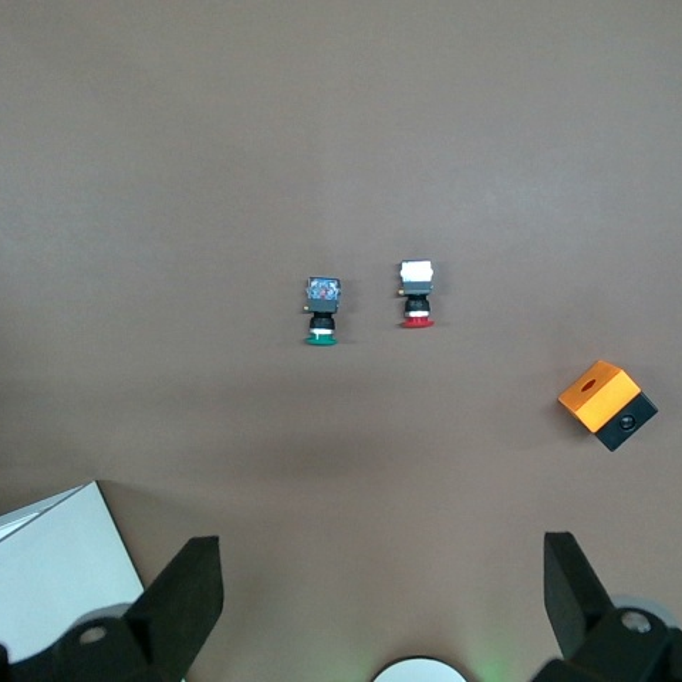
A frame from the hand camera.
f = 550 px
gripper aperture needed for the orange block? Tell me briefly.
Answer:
Around 72 millimeters across.
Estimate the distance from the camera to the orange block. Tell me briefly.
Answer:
Somewhere near 612 millimeters.
